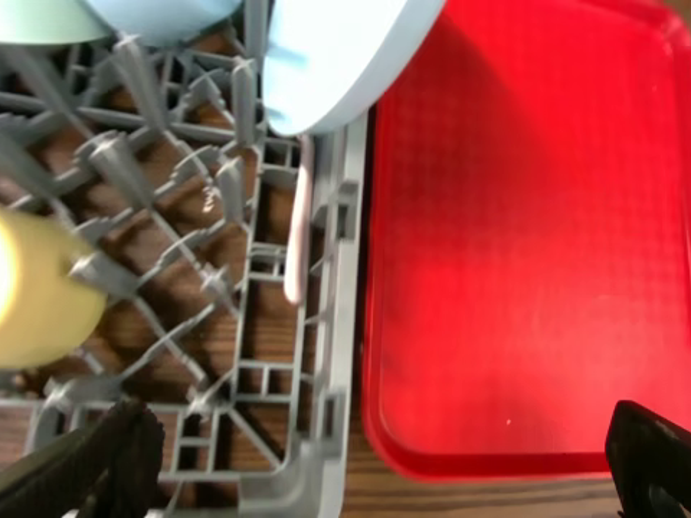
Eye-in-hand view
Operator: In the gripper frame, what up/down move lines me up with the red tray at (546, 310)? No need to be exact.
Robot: Down 5 inches.
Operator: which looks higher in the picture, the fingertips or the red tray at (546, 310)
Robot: The red tray at (546, 310).
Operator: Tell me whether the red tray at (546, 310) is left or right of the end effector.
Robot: Right.
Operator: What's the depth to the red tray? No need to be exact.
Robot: Roughly 14 inches.
